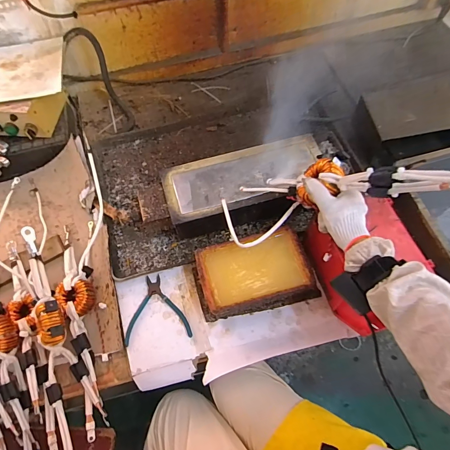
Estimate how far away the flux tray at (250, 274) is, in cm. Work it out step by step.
Opposite edges: (196, 290), (309, 261)
Actual size across the line of sight ≈ 22.8 cm
Apparent size = √((309 - 196)² + (290 - 261)²) = 117 px
Focal length ≈ 320 px
Distance from the camera = focal length × actual size / apparent size = 320 × 22.8 / 117 = 62.4 cm
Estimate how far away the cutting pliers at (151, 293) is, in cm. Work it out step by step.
Opposite edges: (158, 274), (126, 347)
Actual size across the line of sight ≈ 16.1 cm
Apparent size = √((158 - 126)² + (347 - 274)²) = 80 px
Distance from the camera = focal length × actual size / apparent size = 320 × 16.1 / 80 = 64.4 cm
